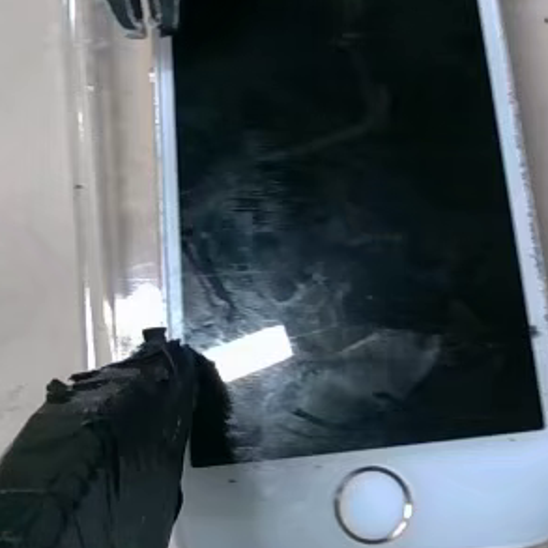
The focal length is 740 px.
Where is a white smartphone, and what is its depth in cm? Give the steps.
Location: (354, 257)
Edge pixels: (167, 229), (531, 212)
Span in pixels = sqrt((531 - 167)^2 + (229 - 212)^2) = 364 px
Real span ≈ 5.3 cm
Depth = focal length * real span / span in pixels = 740 * 5.3 / 364 = 10.8 cm
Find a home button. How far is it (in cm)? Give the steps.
Location: (374, 507)
Edge pixels: (335, 505), (412, 505)
Span in pixels = 412 - 335 = 77 px
Real span ≈ 1.0 cm
Depth = focal length * real span / span in pixels = 740 * 1.0 / 77 = 9.6 cm
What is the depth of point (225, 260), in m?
0.107
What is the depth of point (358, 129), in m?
0.110
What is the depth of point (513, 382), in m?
0.101
